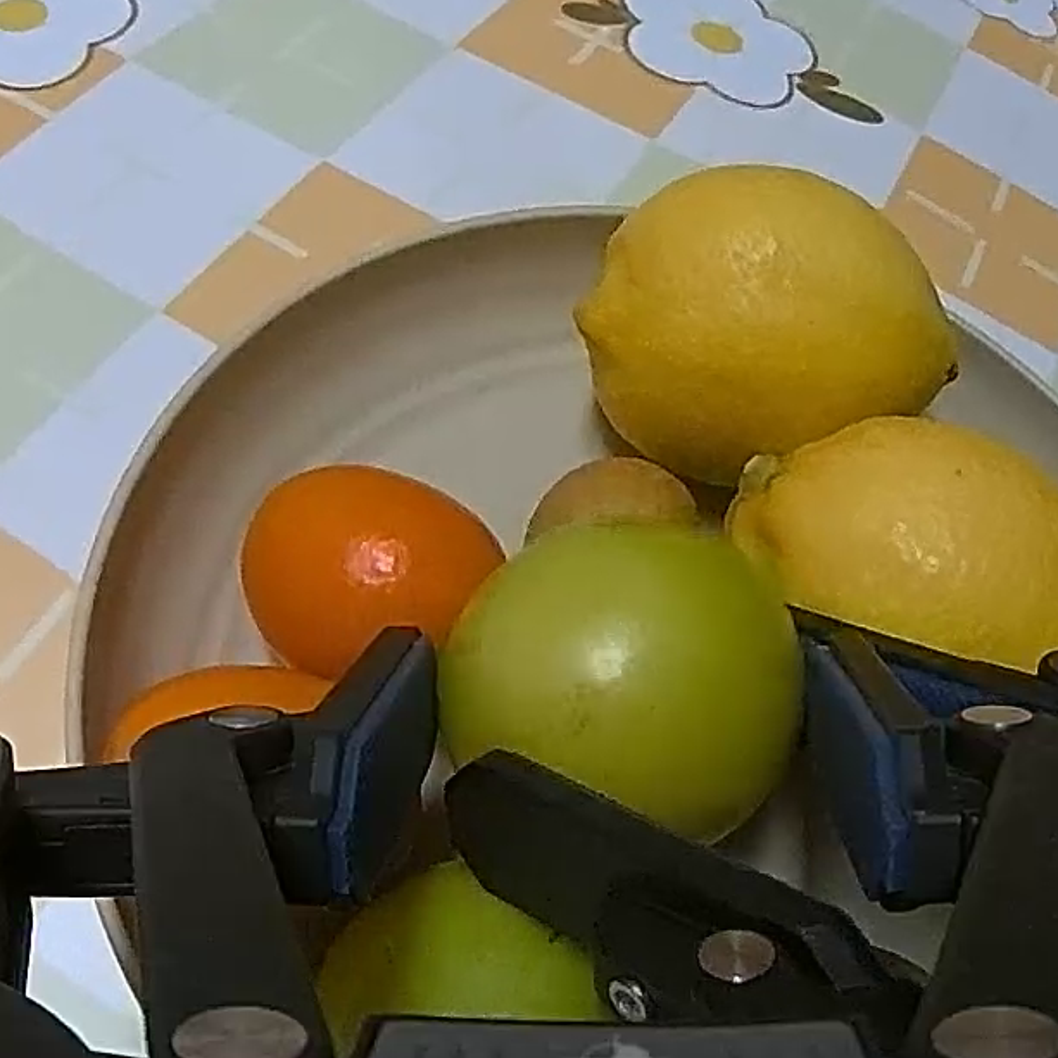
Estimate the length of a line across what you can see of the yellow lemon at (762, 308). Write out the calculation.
Real size ~ 5.8 cm
Edge pixels: (592, 377), (912, 249)
Apparent size = sqrt((912 - 592)**2 + (377 - 249)**2) = 345 px
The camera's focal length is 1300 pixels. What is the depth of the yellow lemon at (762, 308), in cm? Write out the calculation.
Depth = focal length * real size / apparent size = 1300 * 5.8 / 345 = 21.9 cm
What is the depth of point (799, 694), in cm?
14.9
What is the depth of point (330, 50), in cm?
29.5
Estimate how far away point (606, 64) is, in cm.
31.8
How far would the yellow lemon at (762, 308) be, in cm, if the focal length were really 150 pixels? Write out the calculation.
Depth = focal length * real size / apparent size = 150 * 5.8 / 345 = 2.5 cm
